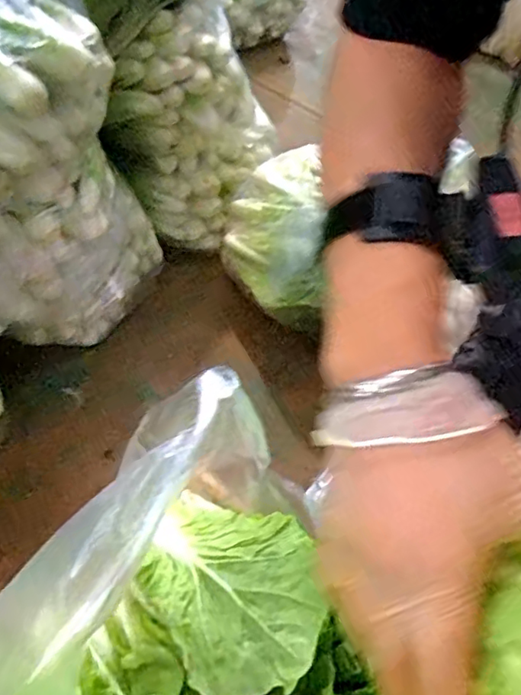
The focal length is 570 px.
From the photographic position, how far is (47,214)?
73.0 centimetres

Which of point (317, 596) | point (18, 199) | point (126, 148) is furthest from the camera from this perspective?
point (126, 148)

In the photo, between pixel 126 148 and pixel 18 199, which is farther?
pixel 126 148

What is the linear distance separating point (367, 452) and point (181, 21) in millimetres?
918

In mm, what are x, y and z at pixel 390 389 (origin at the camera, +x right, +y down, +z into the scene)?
(53, 16, 246)

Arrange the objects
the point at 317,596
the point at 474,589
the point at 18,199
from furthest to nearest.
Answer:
1. the point at 18,199
2. the point at 317,596
3. the point at 474,589

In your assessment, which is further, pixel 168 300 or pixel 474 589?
pixel 168 300

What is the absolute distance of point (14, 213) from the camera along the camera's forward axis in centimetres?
68.8

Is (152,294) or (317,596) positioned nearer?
(317,596)

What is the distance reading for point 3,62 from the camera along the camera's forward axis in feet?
1.88

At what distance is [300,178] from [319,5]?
125.6cm

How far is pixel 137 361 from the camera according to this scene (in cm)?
100.9

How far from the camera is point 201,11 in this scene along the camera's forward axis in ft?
3.11

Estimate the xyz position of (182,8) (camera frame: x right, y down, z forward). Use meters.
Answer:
(-0.132, -0.576, 0.906)

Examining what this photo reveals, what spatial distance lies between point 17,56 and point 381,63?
470mm

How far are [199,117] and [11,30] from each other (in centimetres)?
41.2

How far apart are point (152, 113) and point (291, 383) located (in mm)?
534

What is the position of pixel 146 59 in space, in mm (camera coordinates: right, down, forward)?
(-185, -468, 869)

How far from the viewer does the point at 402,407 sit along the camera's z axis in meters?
0.24

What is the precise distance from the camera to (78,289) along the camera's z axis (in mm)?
867

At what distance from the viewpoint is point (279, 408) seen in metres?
1.04

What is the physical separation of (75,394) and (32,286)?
0.23 metres

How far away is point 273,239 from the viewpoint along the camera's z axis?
2.979ft
